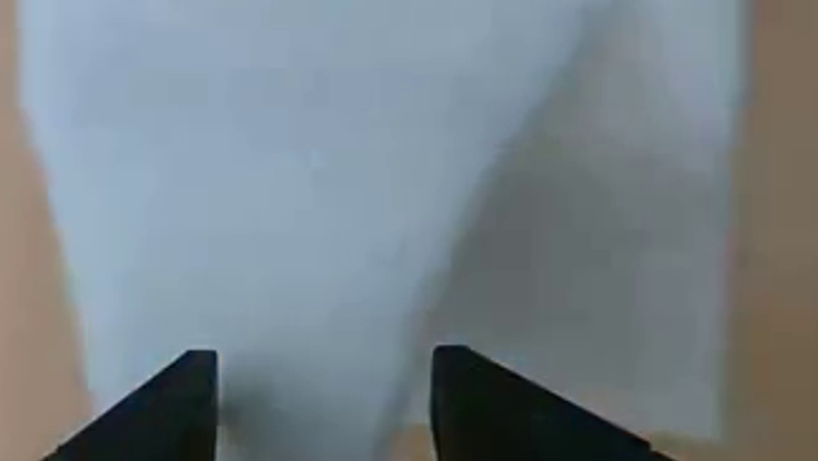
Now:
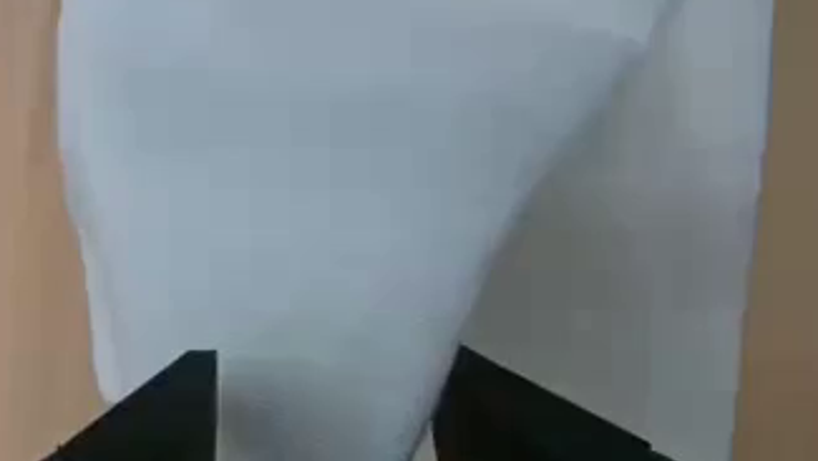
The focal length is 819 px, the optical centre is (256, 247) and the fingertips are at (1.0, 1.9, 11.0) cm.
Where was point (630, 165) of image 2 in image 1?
[606, 111]
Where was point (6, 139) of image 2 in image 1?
out of view
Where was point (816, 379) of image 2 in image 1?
[817, 290]
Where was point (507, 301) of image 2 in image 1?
[485, 254]
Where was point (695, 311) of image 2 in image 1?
[676, 254]
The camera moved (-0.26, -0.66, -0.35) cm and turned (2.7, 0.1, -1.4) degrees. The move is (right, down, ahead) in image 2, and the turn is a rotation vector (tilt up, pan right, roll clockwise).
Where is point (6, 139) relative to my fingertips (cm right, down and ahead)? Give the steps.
In image 1: out of view, so can't triangulate
Estimated depth ≈ 20.9 cm
Right of the camera = (x - centre x) × depth / focal length = (6 - 256) × 20.9 / 819 = -6.4 cm
Down from the camera = (y - centre y) × depth / focal length = (139 - 247) × 20.9 / 819 = -2.8 cm
Offset = (right, down, depth) - fingertips = (-6.4, -2.8, 20.9) - (1.0, 1.9, 11.0) = (-7.4, -4.7, 9.9) cm
Between the fingers? no
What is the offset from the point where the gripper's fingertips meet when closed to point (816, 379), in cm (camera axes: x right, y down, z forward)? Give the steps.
In image 1: (817, 290)
Lens distortion: small
Without the rotation = (817, 290) rotated by (-2.7, -0.1, 1.4) degrees = (815, 342)
Disparity in y = 342 - 379 = -37 px
Pixels from centre = 342 - 247 = 95 px
Depth = (focal length × move down - pixels from centre × move ahead) / disparity = (819 × (-0.66) - 95 × (-0.35)) / (-37) = (-540.54 - (-33.25)) / (-37) = -507.29 / (-37) = 13.7 cm
Right of the camera = (x - centre x) × depth / focal length = (816 - 256) × 13.7 / 819 = 9.4 cm
Down from the camera = (y - centre y) × depth / focal length = (379 - 247) × 13.7 / 819 = 2.2 cm
Offset = (right, down, depth) - fingertips = (9.4, 2.2, 13.7) - (1.0, 1.9, 11.0) = (8.4, 0.3, 2.7) cm
Between the fingers? no
